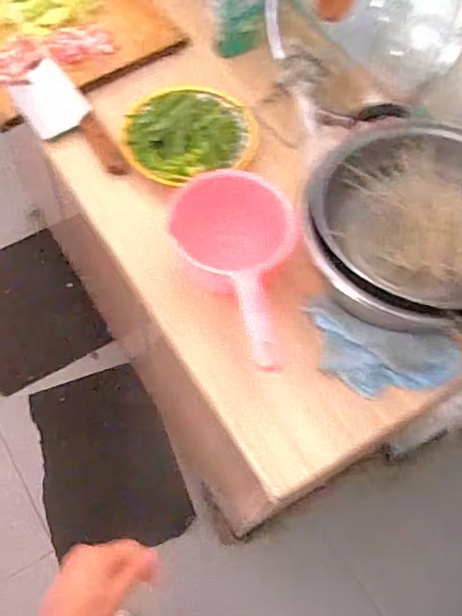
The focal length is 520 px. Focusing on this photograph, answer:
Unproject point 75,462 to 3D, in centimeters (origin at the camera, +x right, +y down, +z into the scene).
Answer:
(-41.3, 41.2, 130.9)

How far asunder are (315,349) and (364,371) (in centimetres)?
6.3

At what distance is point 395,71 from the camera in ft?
2.56

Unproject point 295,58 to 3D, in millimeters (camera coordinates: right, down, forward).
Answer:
(87, -351, 799)

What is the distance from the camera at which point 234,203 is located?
69.0 cm

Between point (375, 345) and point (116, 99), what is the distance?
552 millimetres

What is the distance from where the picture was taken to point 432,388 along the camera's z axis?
659 mm

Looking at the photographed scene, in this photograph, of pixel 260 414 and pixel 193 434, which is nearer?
pixel 260 414

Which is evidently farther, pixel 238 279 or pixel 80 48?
pixel 80 48

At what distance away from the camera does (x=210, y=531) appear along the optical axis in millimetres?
1257

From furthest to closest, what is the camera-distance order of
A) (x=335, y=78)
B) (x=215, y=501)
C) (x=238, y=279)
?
(x=215, y=501), (x=335, y=78), (x=238, y=279)

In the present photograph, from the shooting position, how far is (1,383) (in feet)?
4.43

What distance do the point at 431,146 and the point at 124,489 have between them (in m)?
1.05

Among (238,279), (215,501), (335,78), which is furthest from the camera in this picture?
(215,501)

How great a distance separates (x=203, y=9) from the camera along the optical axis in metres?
0.96

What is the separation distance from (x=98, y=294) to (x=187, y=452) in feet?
1.62

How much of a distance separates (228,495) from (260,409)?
0.68m

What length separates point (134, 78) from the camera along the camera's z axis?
2.871 ft

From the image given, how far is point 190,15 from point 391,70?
0.38m

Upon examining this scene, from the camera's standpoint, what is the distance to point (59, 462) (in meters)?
1.29

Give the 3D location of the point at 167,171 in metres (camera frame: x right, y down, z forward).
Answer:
(-0.093, -0.192, 0.759)

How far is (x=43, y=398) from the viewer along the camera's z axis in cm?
133.5

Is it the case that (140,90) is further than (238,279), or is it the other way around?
(140,90)
